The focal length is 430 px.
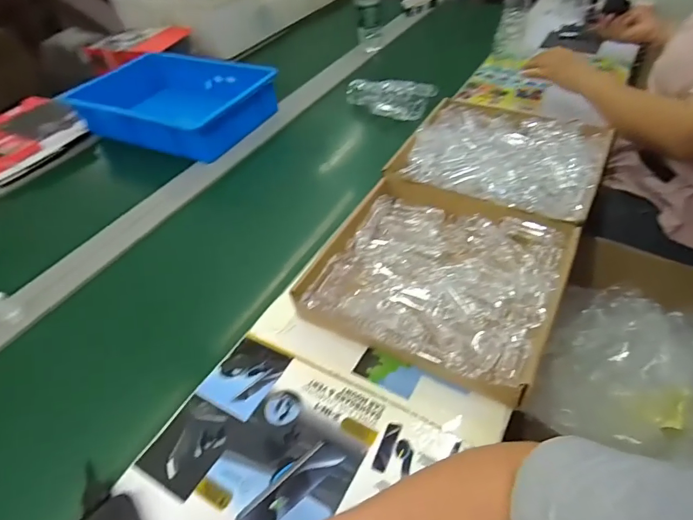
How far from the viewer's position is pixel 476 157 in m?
0.67

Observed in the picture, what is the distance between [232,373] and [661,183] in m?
0.84

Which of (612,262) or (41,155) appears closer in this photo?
(612,262)

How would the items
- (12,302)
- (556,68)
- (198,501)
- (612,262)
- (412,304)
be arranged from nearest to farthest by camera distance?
1. (198,501)
2. (412,304)
3. (12,302)
4. (612,262)
5. (556,68)

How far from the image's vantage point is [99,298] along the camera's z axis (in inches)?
30.66

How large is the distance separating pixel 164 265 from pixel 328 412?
0.50m

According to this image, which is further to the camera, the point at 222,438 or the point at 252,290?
the point at 252,290

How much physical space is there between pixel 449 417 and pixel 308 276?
24.7 centimetres

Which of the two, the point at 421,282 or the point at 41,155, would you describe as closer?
the point at 421,282

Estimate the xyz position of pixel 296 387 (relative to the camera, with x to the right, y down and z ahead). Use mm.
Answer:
(-57, 150, 522)

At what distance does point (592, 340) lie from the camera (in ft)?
2.29

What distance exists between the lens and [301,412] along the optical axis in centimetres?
50.0

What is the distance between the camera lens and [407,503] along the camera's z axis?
37.3cm

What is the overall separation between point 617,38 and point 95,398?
4.307 ft

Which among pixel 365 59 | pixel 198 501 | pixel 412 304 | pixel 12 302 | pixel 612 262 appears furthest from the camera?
pixel 365 59

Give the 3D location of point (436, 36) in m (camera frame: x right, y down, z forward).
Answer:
(0.339, -0.839, 1.577)

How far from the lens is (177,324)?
86.3 cm

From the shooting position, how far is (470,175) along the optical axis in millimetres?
680

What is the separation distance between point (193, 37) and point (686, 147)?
1238 millimetres

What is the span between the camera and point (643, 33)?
0.92m

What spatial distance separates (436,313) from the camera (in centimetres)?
52.8

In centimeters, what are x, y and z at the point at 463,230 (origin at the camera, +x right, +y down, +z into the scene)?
(17.6, -4.5, 63.7)

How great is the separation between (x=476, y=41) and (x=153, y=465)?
164.7 cm
